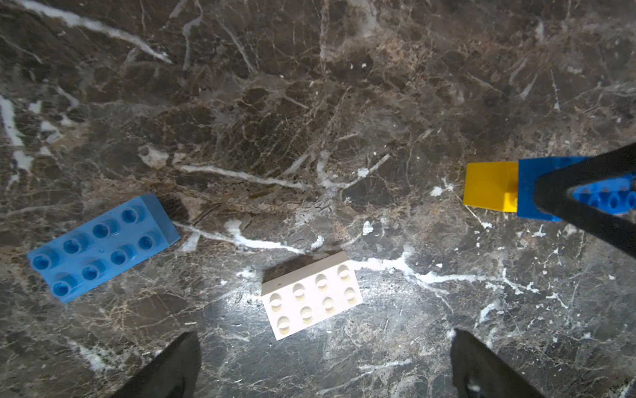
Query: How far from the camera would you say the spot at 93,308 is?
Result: 16.5 centimeters
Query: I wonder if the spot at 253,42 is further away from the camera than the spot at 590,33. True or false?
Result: False
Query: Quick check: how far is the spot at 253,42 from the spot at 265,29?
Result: 1.1 centimeters
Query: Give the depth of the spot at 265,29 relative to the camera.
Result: 16.6 centimeters
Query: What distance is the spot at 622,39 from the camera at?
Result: 21.7 centimeters
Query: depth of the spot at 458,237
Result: 20.6 centimeters
